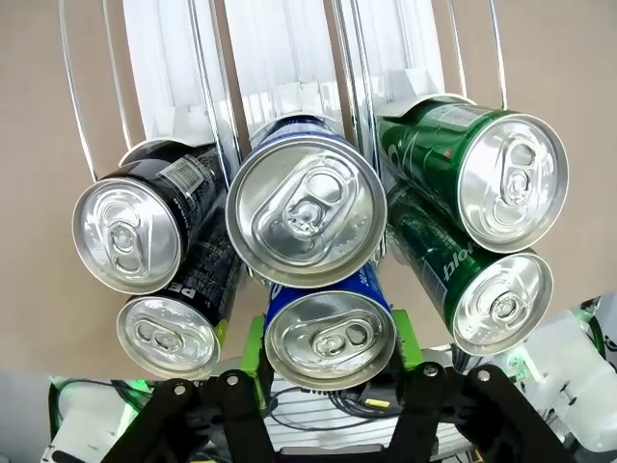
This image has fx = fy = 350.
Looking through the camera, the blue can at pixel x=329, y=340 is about 12.9cm away.
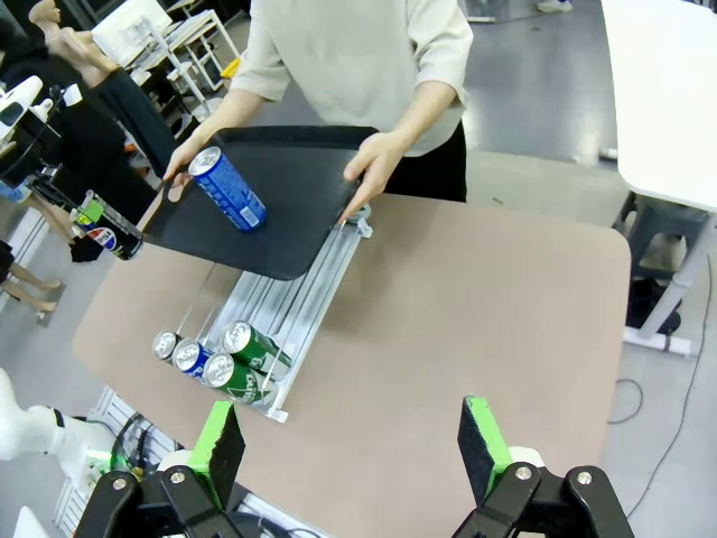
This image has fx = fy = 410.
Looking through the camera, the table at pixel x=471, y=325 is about 59.9cm away.
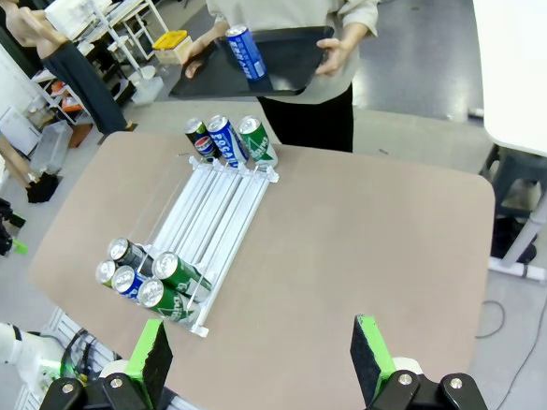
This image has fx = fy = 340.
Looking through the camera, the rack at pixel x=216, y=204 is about 76.0cm away.
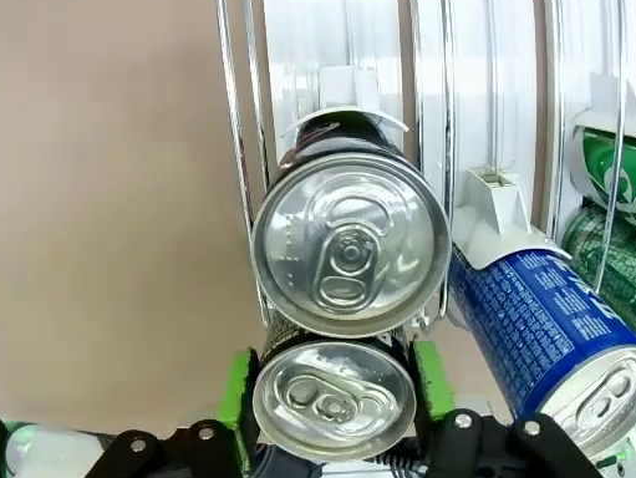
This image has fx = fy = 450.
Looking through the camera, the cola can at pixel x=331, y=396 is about 12.8cm away.
